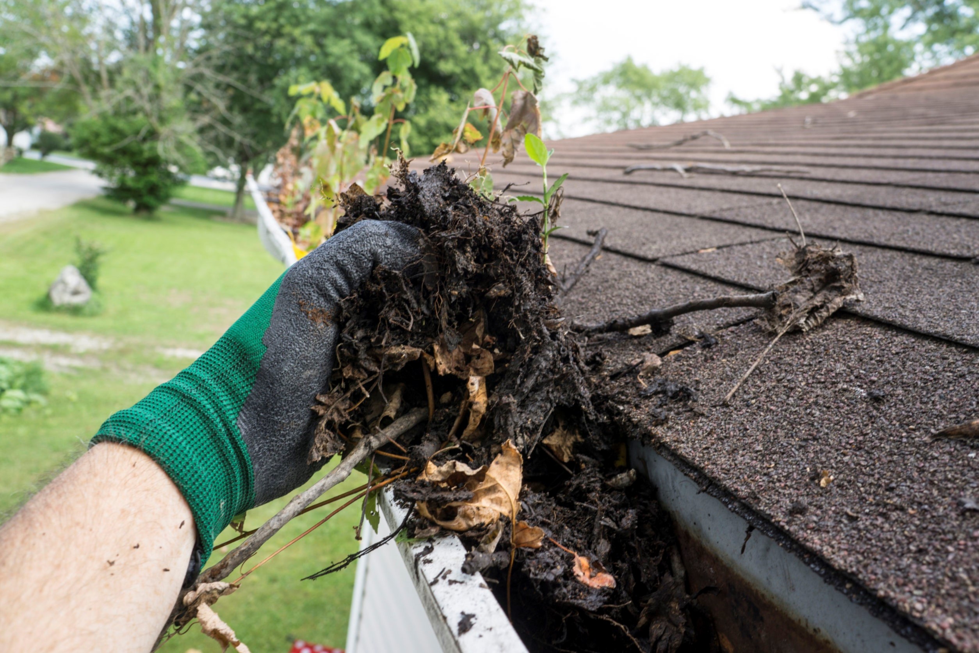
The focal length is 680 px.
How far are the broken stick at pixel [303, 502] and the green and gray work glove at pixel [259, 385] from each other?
The distance is about 6.6 cm.
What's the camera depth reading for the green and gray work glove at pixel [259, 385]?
Roughly 35.7 cm.
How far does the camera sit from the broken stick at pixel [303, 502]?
Around 33.6 cm.
